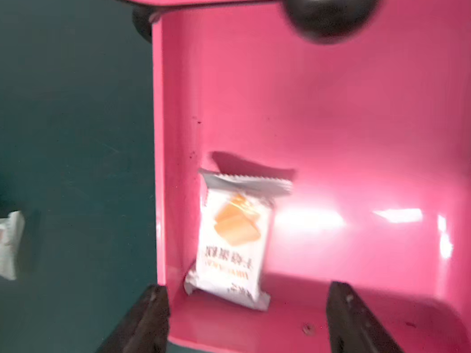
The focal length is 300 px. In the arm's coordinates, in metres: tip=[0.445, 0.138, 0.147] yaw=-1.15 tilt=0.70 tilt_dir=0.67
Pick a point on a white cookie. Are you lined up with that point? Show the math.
White cookie: at (232, 239)
Where the gripper would land, going straight down: (270, 255)
Gap right in the picture: about -0.021 m
Gap up in the picture: about 0.011 m
Picture right, in the arm's axes = (cos(yaw), sin(yaw)) = (cos(-1.15), sin(-1.15)) = (0.408, -0.913)
Picture up, in the arm's axes = (-sin(yaw), cos(yaw)) = (0.913, 0.408)
Move = gap right * picture right + gap up * picture up = -0.021 * (0.408, -0.913) + 0.011 * (0.913, 0.408) = (0.001, 0.024) m
Goal = tip + move = (0.445, 0.138) + (0.001, 0.024) = (0.446, 0.162) m
Length of the move = sqrt(0.001^2 + 0.024^2) = 0.024 m
Lined up (within 0.02 m)? 0.024 >= 0.02, so no
